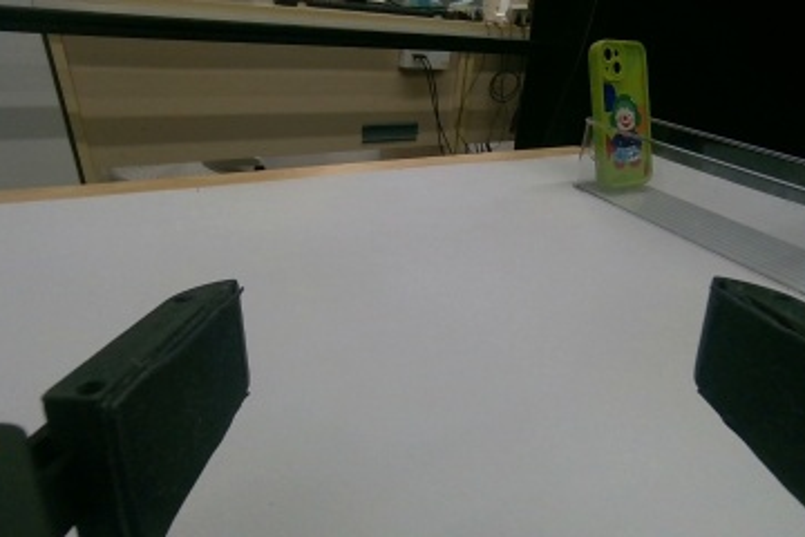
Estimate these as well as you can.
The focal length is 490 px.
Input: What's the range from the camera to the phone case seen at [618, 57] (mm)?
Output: About 502 millimeters
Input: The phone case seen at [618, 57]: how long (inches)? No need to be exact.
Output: About 6 inches
